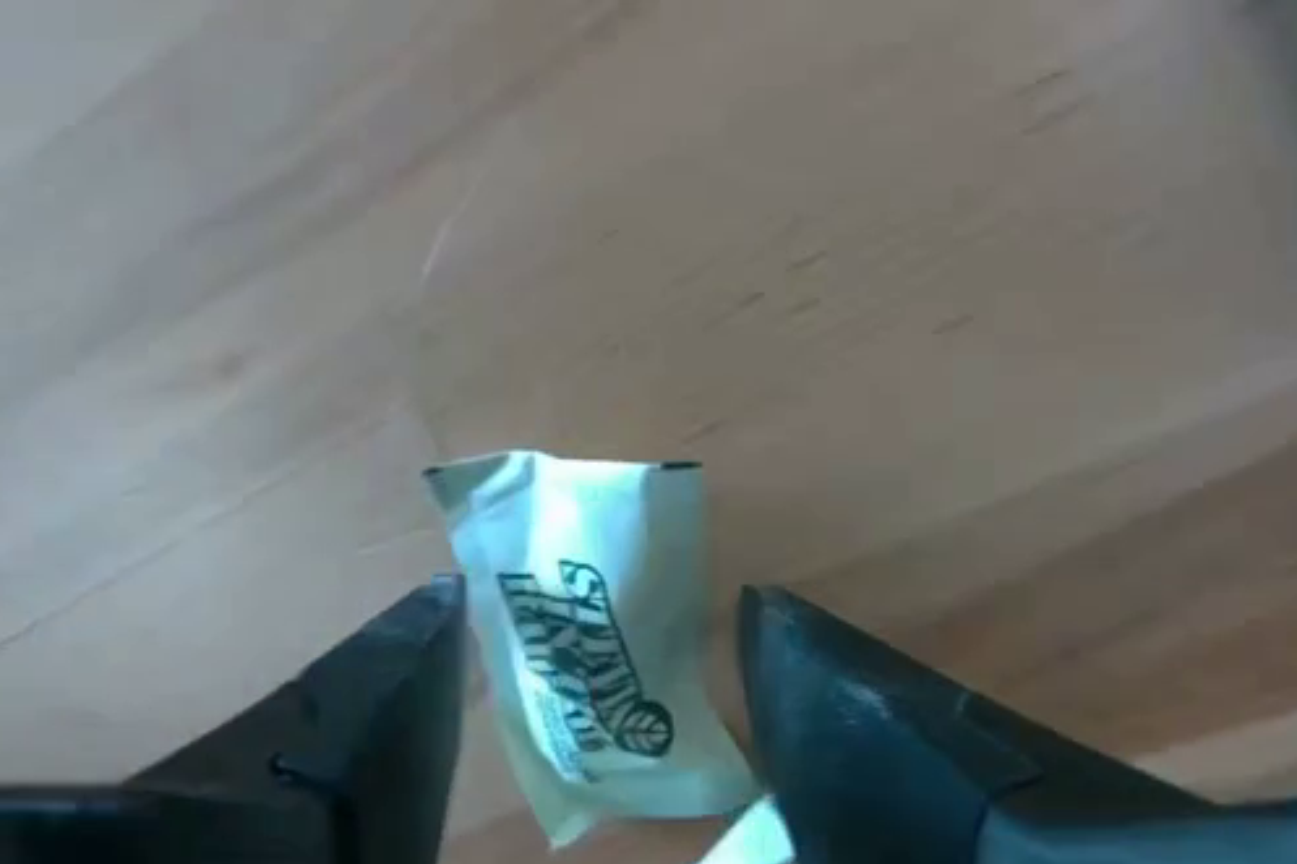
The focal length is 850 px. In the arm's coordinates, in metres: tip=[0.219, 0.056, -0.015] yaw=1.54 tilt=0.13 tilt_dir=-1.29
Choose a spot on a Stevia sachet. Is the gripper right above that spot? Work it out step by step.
Stevia sachet: pixel (588, 653)
Going straight down, the gripper lands at: (618, 625)
Gap right in the image: about -0.004 m
Gap up in the image: about 0.002 m
Image right, in the arm's axes = (cos(yaw), sin(yaw)) = (cos(1.54), sin(1.54)) = (0.031, 1.000)
Image up, in the arm's axes = (-sin(yaw), cos(yaw)) = (-1.000, 0.031)
Move = gap right * image right + gap up * image up = -0.004 * (0.031, 1.000) + 0.002 * (-1.000, 0.031) = (-0.002, -0.004) m
New position = tip + move = (0.219, 0.056) + (-0.002, -0.004) = (0.217, 0.052) m
Distance to move = sqrt((-0.002)^2 + (-0.004)^2) = 0.004 m
Lined up (within 0.02 m)? 0.004 < 0.02, so yes
